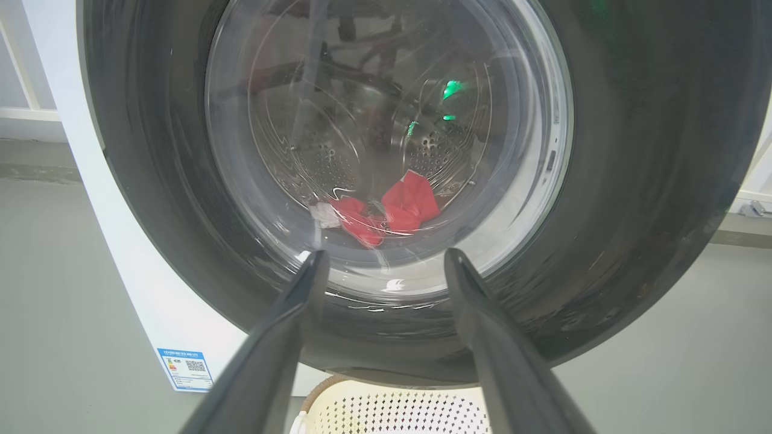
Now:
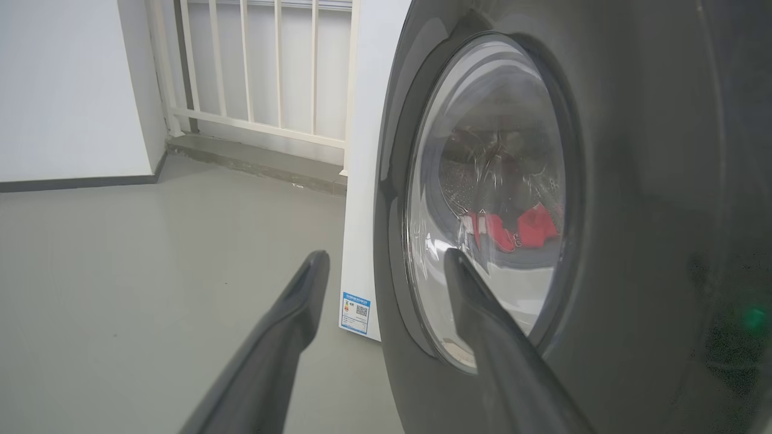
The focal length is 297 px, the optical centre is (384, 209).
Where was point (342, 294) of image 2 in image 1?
[158, 351]
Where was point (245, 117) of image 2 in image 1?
[24, 103]
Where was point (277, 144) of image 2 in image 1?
hidden
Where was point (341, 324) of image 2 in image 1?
[177, 387]
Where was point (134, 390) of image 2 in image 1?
out of view
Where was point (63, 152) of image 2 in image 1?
out of view
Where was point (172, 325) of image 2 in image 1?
out of view
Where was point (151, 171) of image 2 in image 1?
out of view
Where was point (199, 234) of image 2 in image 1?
out of view
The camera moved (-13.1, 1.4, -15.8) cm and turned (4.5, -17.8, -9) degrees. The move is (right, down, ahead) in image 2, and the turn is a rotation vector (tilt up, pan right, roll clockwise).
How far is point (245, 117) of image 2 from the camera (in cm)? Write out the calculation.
Match in image 1: (24, 103)
Lens distortion: too large to triangulate
Depth ≈ 139.4 cm
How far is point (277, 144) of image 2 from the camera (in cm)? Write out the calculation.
Match in image 1: hidden, so can't triangulate
Depth ≈ 145.6 cm
